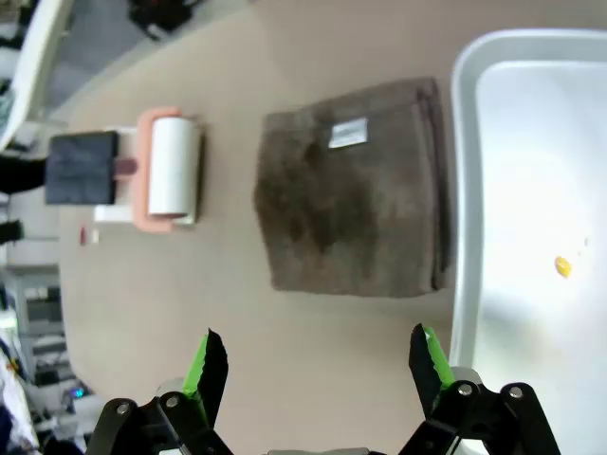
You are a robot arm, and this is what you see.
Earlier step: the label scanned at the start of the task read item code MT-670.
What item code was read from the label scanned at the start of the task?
MT-670

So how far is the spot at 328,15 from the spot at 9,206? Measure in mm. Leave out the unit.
4609

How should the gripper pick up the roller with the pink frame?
Grip it by its dark handle and keep the fingers off the white roll.

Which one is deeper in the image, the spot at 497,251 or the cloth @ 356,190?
cloth @ 356,190

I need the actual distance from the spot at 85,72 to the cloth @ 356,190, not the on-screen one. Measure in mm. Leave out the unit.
3124

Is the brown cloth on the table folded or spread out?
Folded

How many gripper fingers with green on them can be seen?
Two

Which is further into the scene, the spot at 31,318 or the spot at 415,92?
spot at 31,318

